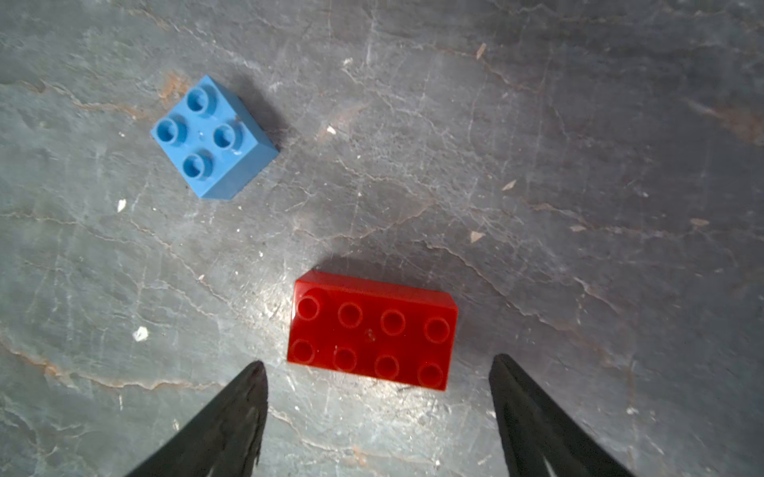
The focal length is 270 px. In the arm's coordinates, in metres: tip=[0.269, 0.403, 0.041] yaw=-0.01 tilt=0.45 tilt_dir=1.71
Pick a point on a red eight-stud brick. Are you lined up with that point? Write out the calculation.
Red eight-stud brick: pixel (372, 330)
Spot straight below the gripper: (379, 373)
Error right in the picture ≈ -0.003 m
Error up in the picture ≈ 0.014 m
Picture right, in the arm's axes = (cos(yaw), sin(yaw)) = (cos(-0.01), sin(-0.01)) = (1.000, -0.010)
Picture up, in the arm's axes = (-sin(yaw), cos(yaw)) = (0.010, 1.000)
Move = error right × picture right + error up × picture up = -0.003 × (1.000, -0.010) + 0.014 × (0.010, 1.000) = (-0.003, 0.014) m
Goal = tip + move = (0.269, 0.403) + (-0.003, 0.014) = (0.266, 0.417) m
Distance to move = √((-0.003)² + 0.014²) = 0.014 m
Lined up (within 0.02 m)? 0.014 < 0.02, so yes
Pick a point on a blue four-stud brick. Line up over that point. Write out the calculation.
Blue four-stud brick: pixel (211, 138)
Spot straight below the gripper: (379, 373)
Error right in the picture ≈ -0.064 m
Error up in the picture ≈ 0.081 m
Picture right, in the arm's axes = (cos(yaw), sin(yaw)) = (cos(-0.01), sin(-0.01)) = (1.000, -0.010)
Picture up, in the arm's axes = (-sin(yaw), cos(yaw)) = (0.010, 1.000)
Move = error right × picture right + error up × picture up = -0.064 × (1.000, -0.010) + 0.081 × (0.010, 1.000) = (-0.063, 0.082) m
Goal = tip + move = (0.269, 0.403) + (-0.063, 0.082) = (0.206, 0.485) m
Distance to move = √((-0.063)² + 0.082²) = 0.103 m
Lined up before the move (within 0.02 m)? 0.103 ≥ 0.02, so no
